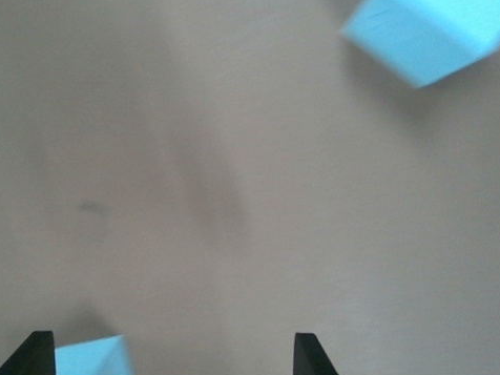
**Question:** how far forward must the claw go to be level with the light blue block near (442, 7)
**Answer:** The remaining forward travel before the fingers are even with the light blue block near (442, 7) is 1.3 inches.

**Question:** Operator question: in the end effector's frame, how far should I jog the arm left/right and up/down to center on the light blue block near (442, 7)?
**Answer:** The sideways and vertical offset from the gripper's axis to the light blue block near (442, 7) is 4.7 inches to the right and 5.8 inches up.

